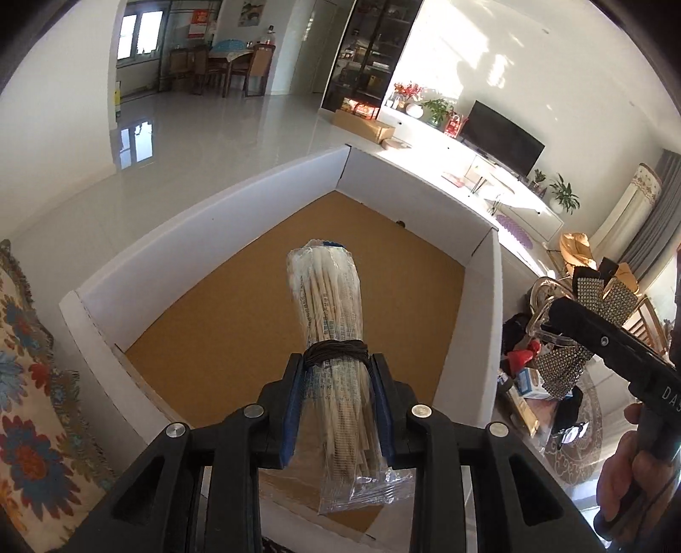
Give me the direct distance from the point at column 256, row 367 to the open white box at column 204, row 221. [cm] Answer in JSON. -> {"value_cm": 15.1}
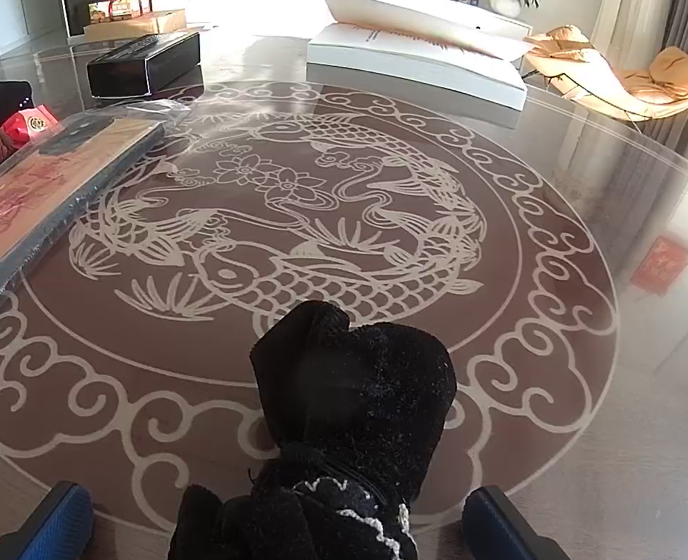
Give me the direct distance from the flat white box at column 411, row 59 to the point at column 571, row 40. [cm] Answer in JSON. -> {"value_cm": 205.3}
